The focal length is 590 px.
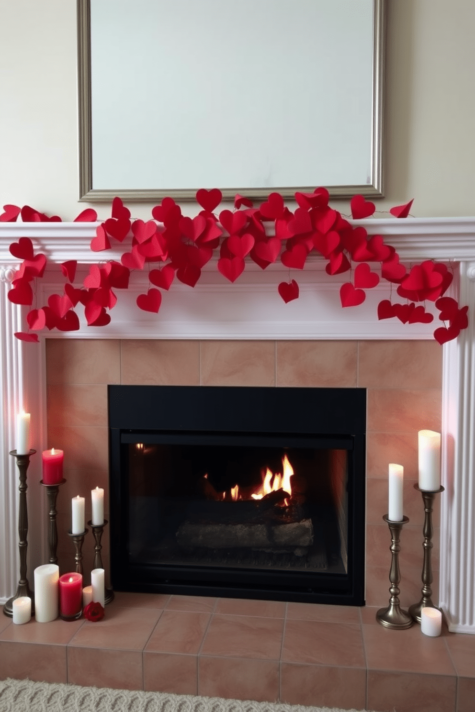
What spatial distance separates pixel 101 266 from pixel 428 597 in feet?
4.62

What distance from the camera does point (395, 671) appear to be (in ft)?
5.21

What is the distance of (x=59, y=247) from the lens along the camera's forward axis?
1771 millimetres

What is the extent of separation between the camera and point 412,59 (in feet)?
5.87

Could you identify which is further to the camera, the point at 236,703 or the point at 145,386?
the point at 145,386

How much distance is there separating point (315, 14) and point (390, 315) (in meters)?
0.95

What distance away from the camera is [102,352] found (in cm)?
197

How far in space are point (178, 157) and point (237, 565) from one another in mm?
1374

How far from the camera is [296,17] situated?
1.81 meters

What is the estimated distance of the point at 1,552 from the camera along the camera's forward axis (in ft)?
6.36

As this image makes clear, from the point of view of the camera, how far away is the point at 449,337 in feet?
5.47

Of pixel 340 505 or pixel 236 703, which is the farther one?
pixel 340 505

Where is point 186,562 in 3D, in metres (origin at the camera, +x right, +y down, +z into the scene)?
(-0.18, 0.72, 2.07)

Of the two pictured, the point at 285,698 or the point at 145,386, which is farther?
the point at 145,386

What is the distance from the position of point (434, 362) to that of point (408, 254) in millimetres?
373

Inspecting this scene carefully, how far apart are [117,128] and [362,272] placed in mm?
934

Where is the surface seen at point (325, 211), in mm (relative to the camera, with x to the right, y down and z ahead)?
(236, -388, 1595)

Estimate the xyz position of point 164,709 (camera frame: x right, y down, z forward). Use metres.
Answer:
(-0.20, 0.96, 1.61)

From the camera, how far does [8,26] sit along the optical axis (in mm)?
1934

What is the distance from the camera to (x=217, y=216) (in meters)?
1.86

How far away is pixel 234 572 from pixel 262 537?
153 mm
